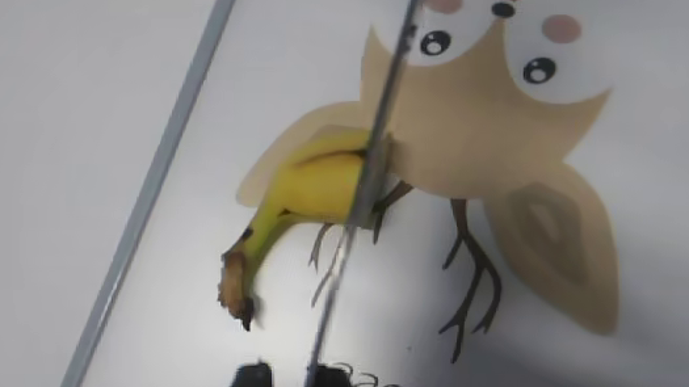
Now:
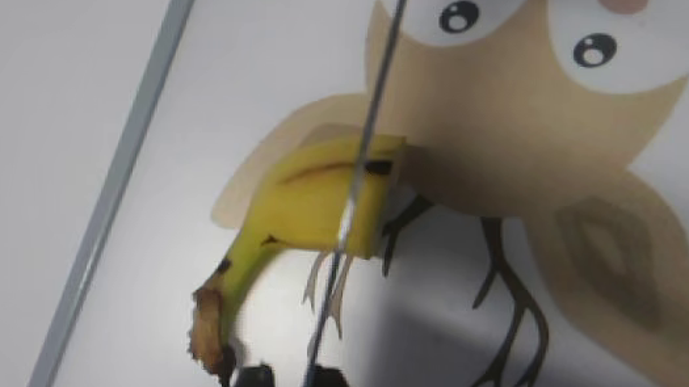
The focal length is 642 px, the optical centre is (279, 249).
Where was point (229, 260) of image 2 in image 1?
[251, 229]
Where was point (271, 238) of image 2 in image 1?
[285, 210]
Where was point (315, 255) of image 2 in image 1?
[320, 226]
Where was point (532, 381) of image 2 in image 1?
[488, 324]
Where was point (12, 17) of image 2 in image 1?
[77, 36]
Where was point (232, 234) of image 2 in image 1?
[253, 210]
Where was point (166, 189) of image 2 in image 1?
[200, 175]
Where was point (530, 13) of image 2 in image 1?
[490, 41]
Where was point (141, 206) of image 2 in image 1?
[179, 188]
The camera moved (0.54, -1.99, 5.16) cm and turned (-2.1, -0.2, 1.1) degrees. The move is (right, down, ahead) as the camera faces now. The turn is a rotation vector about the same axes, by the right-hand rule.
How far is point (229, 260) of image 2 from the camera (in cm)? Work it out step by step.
Same point in image 1: (251, 229)
Lens distortion: small
Corrected for the turn = (251, 229) rotated by (2.1, 0.2, -1.1) degrees = (253, 206)
Disparity in y = 206 - 260 = -54 px
Pixels from centre = 206 - 249 = -43 px
Depth = (focal length * move down - pixels from centre * move ahead) / disparity = (642 * (-1.99) - (-43) * 5.16) / (-54) = (-1277.58 - (-221.88)) / (-54) = -1055.7 / (-54) = 19.6 cm
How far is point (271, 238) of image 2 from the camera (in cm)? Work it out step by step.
Same point in image 1: (285, 210)
Lens distortion: small
Corrected for the turn = (285, 210) rotated by (2.1, 0.2, -1.1) degrees = (286, 186)
Disparity in y = 186 - 238 = -52 px
Pixels from centre = 186 - 249 = -63 px
Depth = (focal length * move down - pixels from centre * move ahead) / disparity = (642 * (-1.99) - (-63) * 5.16) / (-52) = (-1277.58 - (-325.08)) / (-52) = -952.5 / (-52) = 18.3 cm
